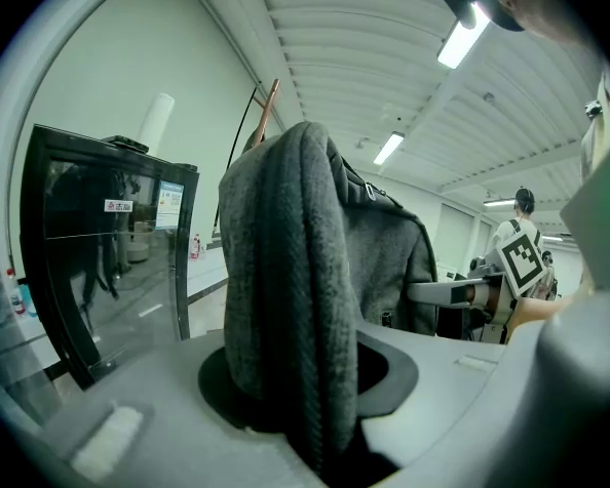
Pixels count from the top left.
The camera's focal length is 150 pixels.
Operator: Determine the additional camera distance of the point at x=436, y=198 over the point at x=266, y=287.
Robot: 356.1 cm
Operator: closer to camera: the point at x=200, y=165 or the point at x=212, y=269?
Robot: The point at x=200, y=165
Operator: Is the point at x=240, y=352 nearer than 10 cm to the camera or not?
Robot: Yep
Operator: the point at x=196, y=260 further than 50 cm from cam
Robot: Yep
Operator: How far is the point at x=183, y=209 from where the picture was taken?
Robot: 33.1 cm
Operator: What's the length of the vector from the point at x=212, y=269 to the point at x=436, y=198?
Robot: 549.0 cm
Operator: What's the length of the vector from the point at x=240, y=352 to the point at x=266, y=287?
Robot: 3.2 cm
